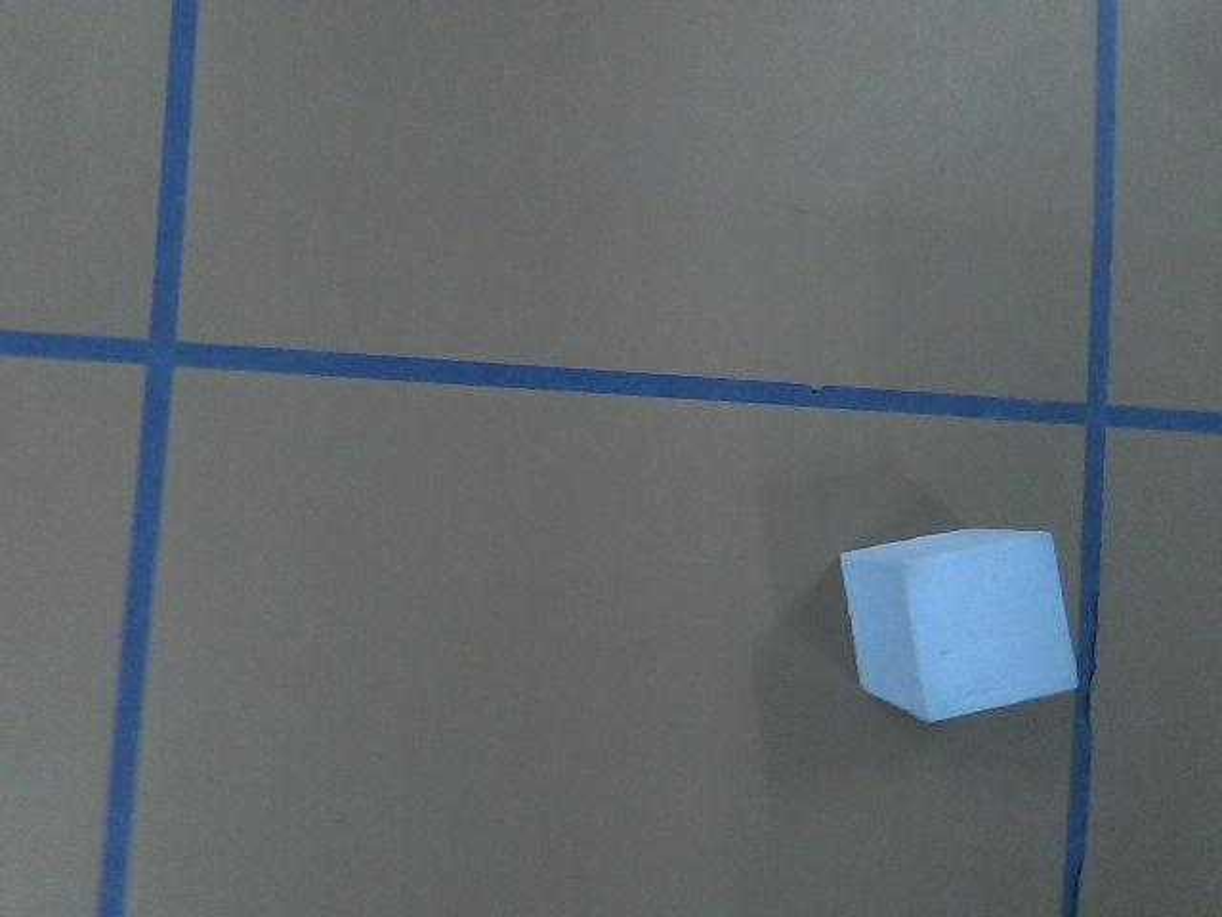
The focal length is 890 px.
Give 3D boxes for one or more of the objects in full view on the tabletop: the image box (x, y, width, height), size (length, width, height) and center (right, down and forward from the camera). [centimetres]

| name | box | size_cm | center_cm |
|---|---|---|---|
| light blue cube | [840, 529, 237, 193] | [6.4, 6.2, 6.3] | [13.4, 6.2, 35.7] |

